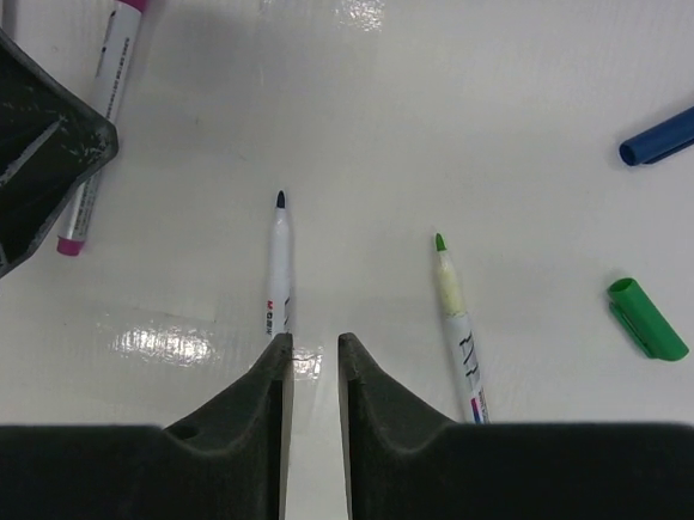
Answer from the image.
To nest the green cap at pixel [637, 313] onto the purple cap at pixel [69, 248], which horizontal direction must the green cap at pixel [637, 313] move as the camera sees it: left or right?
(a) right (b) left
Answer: b
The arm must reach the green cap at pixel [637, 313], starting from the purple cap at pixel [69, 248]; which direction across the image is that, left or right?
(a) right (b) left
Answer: a
